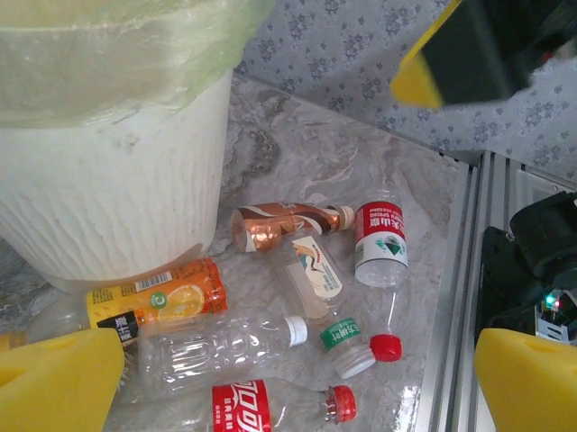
sensor-to-spot at 445,212 distance: 21.9 inches
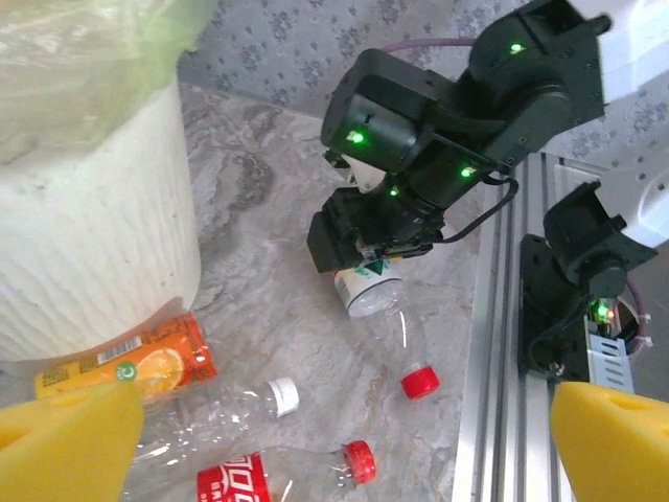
sensor-to-flattened orange-labelled bottle at 131,361 distance: 12.6 inches
